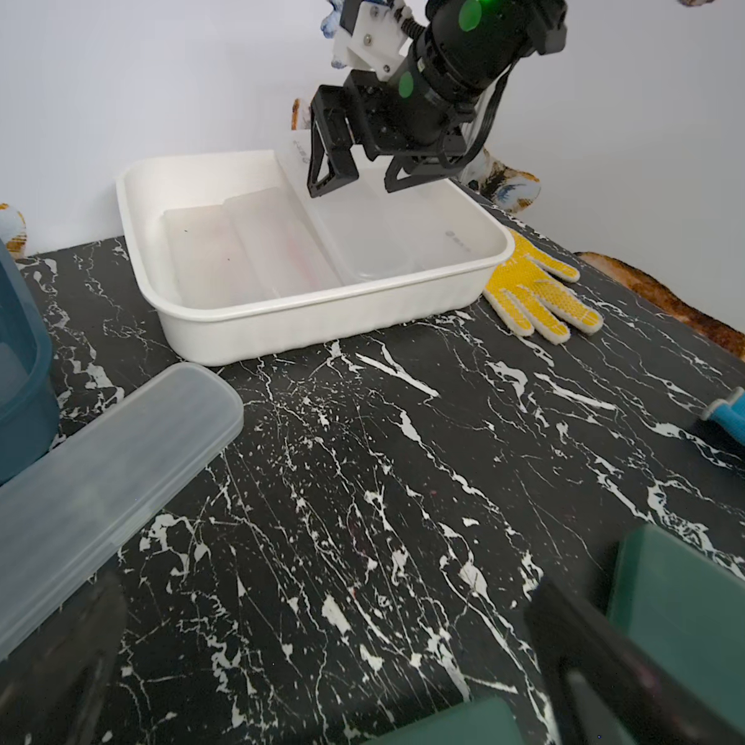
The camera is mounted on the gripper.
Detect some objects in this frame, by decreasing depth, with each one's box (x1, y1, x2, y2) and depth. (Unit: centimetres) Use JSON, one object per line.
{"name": "yellow glove", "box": [483, 232, 603, 344], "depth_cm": 47.5}
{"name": "translucent plastic container", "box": [224, 188, 341, 298], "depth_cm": 45.9}
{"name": "white plastic bin", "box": [117, 132, 513, 365], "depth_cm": 42.8}

